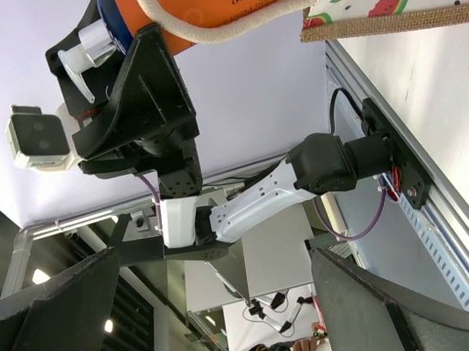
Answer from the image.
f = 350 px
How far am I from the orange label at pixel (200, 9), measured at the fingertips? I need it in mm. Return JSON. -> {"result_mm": 151}
